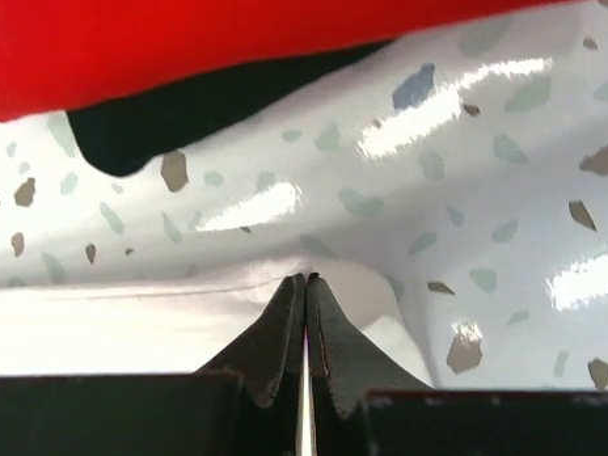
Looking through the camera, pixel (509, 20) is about 17 cm away.
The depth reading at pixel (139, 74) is 14 cm.
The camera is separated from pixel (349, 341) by 10 cm.
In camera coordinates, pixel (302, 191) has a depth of 21 cm.
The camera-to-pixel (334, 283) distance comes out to 22 cm.
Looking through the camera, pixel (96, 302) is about 26 cm away.
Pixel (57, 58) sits 16 cm from the camera.
